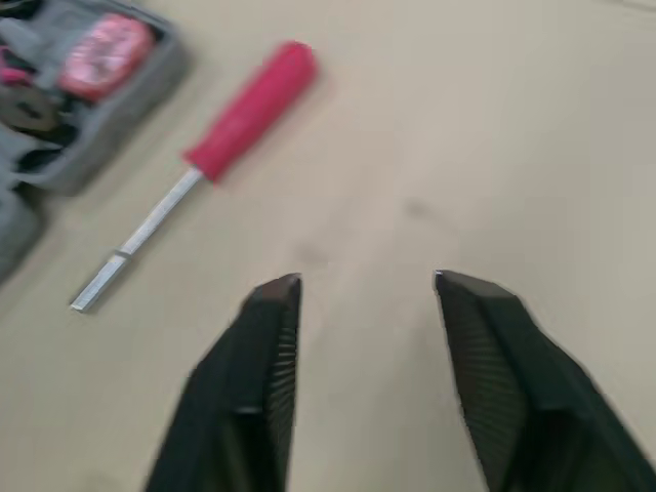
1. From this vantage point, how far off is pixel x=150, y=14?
0.232 m
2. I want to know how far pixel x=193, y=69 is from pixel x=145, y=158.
0.062 m
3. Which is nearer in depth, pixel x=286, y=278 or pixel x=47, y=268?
Pixel x=286, y=278
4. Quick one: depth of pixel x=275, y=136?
0.218 m
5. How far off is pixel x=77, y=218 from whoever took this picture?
0.221 m
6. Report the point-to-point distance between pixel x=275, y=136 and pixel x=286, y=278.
0.143 m
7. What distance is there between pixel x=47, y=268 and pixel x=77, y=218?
0.030 m
